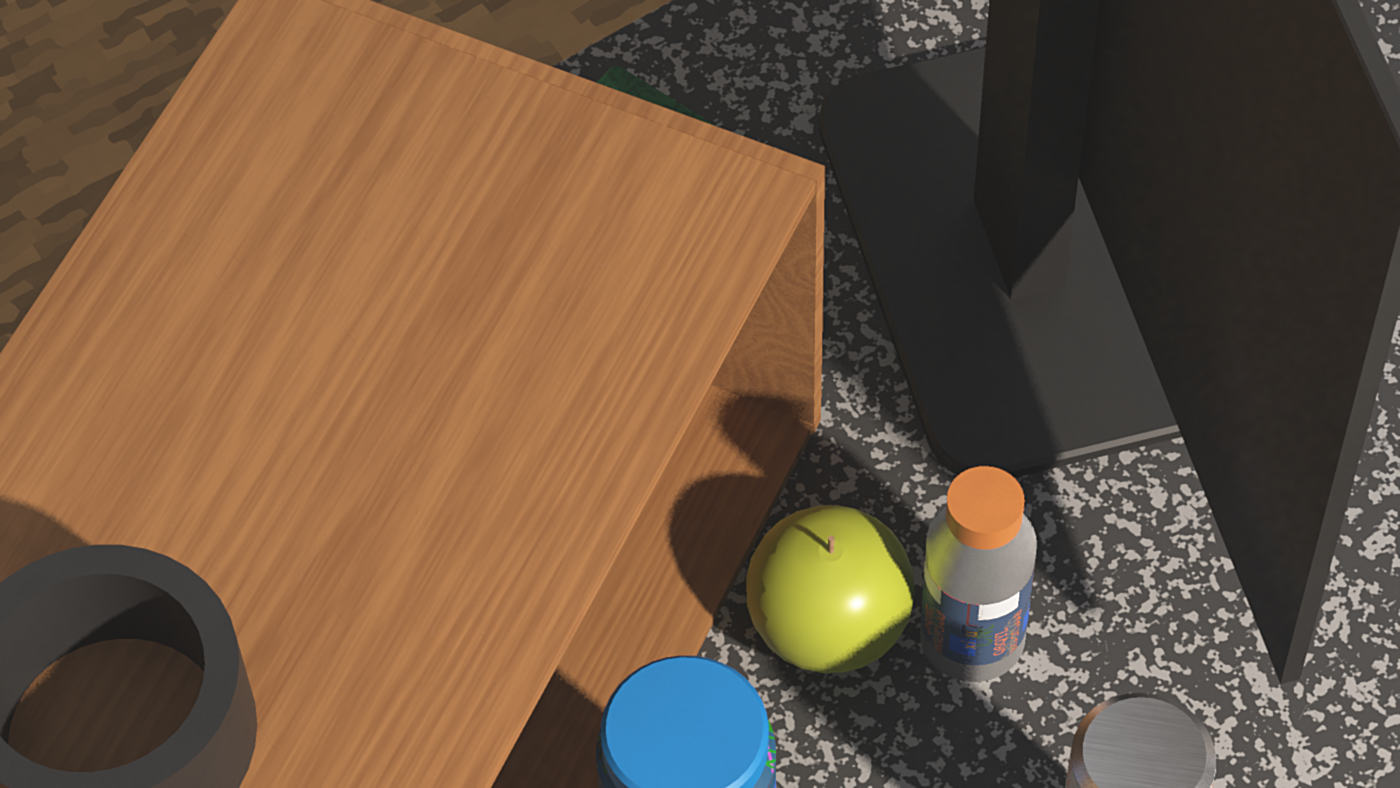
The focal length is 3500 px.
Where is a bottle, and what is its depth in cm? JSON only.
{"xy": [978, 577], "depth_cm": 137.4}
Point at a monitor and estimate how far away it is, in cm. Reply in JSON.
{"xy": [1200, 234], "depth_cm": 130.6}
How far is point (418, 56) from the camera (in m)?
1.386
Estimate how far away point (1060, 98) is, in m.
1.413
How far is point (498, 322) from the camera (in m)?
1.319
